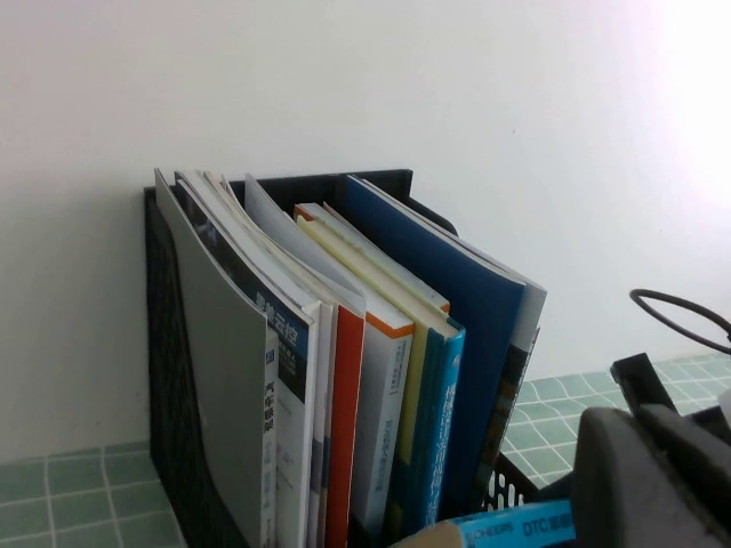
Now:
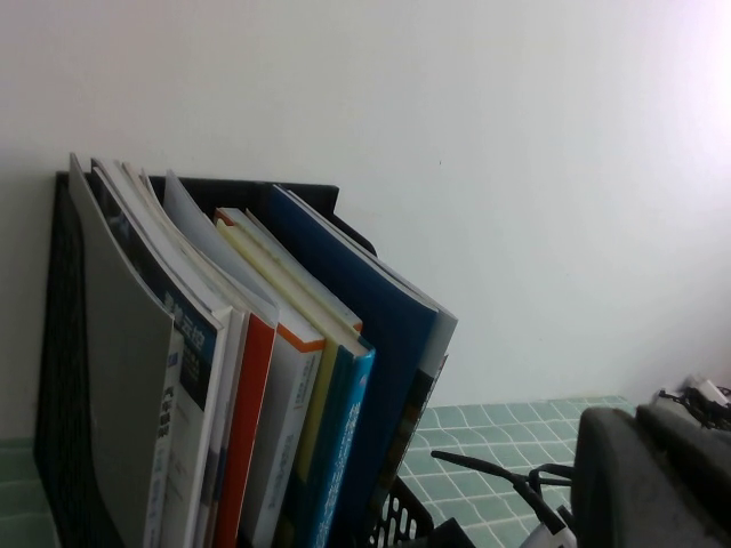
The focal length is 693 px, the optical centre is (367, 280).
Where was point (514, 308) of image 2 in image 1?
[606, 273]
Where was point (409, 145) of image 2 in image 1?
[479, 118]
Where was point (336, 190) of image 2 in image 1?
[410, 172]
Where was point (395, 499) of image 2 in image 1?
[501, 475]
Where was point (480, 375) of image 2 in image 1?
[576, 344]
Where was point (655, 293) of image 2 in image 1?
out of view
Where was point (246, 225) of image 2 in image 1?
[325, 218]
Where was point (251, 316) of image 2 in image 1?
[340, 308]
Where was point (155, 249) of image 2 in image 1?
[243, 252]
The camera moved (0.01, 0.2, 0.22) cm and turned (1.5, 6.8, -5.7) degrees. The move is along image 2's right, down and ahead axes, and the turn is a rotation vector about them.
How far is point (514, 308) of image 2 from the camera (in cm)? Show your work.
Match in image 1: (606, 273)
Lens distortion: small
Without the rotation = (606, 273) rotated by (-1.5, -6.8, 5.7) degrees = (516, 310)
Parallax in x = 516 - 514 = 2 px, too small to triangulate
Depth ≈ 91.7 cm
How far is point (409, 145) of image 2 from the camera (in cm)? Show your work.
Match in image 1: (479, 118)
Lens distortion: small
Without the rotation = (479, 118) rotated by (-1.5, -6.8, 5.7) degrees = (410, 147)
Parallax in y = 147 - 145 = 2 px, too small to triangulate
Depth ≈ 69.4 cm
